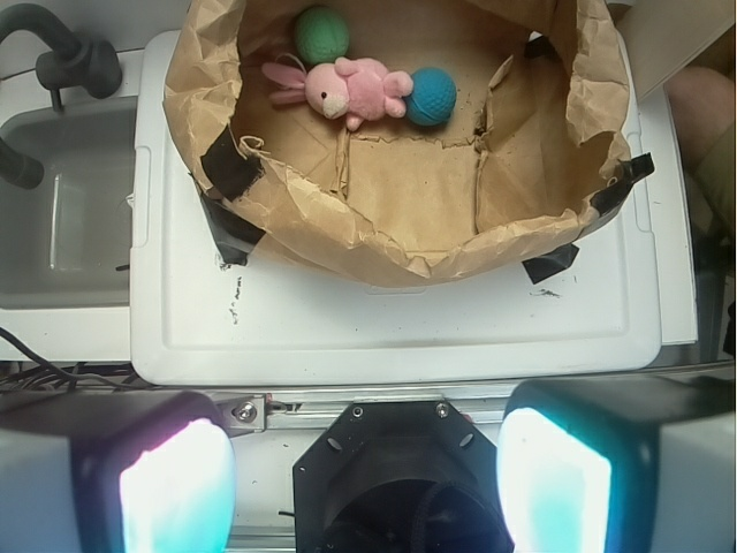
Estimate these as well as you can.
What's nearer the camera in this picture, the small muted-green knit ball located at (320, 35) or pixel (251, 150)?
pixel (251, 150)
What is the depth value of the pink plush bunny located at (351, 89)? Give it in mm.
269
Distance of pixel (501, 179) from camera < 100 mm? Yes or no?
No
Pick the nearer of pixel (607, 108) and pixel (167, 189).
pixel (607, 108)
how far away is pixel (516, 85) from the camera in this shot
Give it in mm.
281
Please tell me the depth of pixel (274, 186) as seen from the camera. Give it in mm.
174
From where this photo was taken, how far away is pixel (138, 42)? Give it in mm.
315
